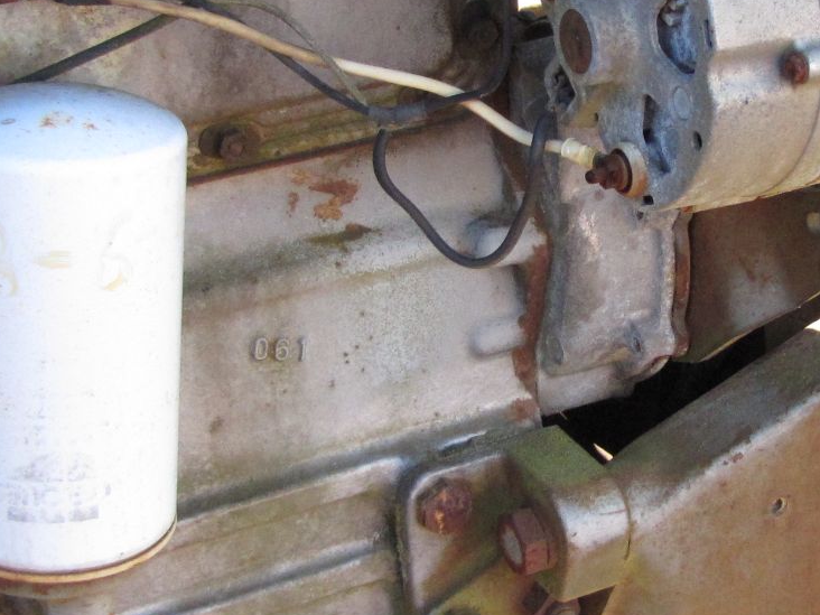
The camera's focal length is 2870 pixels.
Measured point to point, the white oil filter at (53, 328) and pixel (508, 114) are 0.25 meters apart.
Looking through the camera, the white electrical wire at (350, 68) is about 1.08 meters away.
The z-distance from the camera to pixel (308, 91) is 1.12 meters.
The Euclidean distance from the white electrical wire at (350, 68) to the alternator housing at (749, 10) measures 0.16 meters.
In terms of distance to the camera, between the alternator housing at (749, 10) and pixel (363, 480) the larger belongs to pixel (363, 480).
